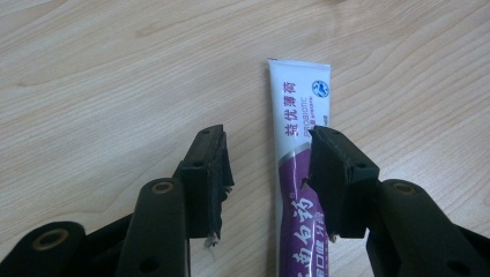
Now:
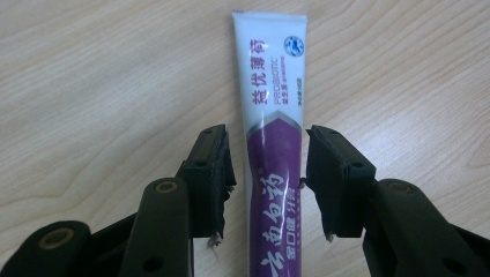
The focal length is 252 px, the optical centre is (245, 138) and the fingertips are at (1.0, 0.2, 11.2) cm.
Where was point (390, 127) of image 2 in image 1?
[407, 163]
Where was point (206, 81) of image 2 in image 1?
[242, 115]
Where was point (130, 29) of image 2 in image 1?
[180, 69]
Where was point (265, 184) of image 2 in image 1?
[296, 207]
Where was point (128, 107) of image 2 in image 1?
[173, 134]
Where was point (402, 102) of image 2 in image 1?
[417, 140]
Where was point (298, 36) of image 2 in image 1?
[324, 80]
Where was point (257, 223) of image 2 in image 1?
[287, 245]
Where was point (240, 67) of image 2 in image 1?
[274, 104]
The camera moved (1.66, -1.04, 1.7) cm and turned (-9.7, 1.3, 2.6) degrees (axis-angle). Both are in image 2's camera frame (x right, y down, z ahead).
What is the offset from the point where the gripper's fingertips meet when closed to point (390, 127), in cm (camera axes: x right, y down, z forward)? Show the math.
Same point in image 1: (407, 163)
Lens distortion: small
Corrected for the turn = (407, 163) rotated by (9.7, -1.3, -2.6) degrees = (399, 113)
Disparity in y = 113 − 127 = -14 px
Pixels from centre = 113 − 138 = -25 px
Depth = (focal length × move down − pixels from centre × move ahead) ÷ disparity = (252 × (-1.04) − (-25) × 1.7) ÷ (-14) = (-262.08 − (-42.5)) ÷ (-14) = -219.58 ÷ (-14) = 15.7 cm
Right of the camera = (x − centre x) × depth ÷ focal length = (390 − 245) × 15.7 ÷ 252 = 9.0 cm
Down from the camera = (y − centre y) × depth ÷ focal length = (127 − 138) × 15.7 ÷ 252 = -0.7 cm
Offset = (right, down, depth) − fingertips = (9.0, -0.7, 15.7) − (1.0, 0.2, 11.2) = (8.0, -0.9, 4.5) cm
Between the fingers? no
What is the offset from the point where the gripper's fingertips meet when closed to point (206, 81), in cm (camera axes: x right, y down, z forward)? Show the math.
Same point in image 1: (242, 115)
Lens distortion: small
Corrected for the turn = (242, 115) rotated by (9.7, -1.3, -2.6) degrees = (234, 71)
Disparity in x = 234 − 206 = 28 px
Pixels from centre = 234 − 245 = -11 px
Depth = (focal length × move right − pixels from centre × move ahead) ÷ disparity = (252 × 1.66 − (-11) × 1.7) ÷ 28 = (418.32 − (-18.7)) ÷ 28 = 437.02 ÷ 28 = 15.6 cm
Right of the camera = (x − centre x) × depth ÷ focal length = (206 − 245) × 15.6 ÷ 252 = -2.4 cm
Down from the camera = (y − centre y) × depth ÷ focal length = (81 − 138) × 15.6 ÷ 252 = -3.5 cm
Offset = (right, down, depth) − fingertips = (-2.4, -3.5, 15.6) − (1.0, 0.2, 11.2) = (-3.4, -3.7, 4.4) cm
Between the fingers? no
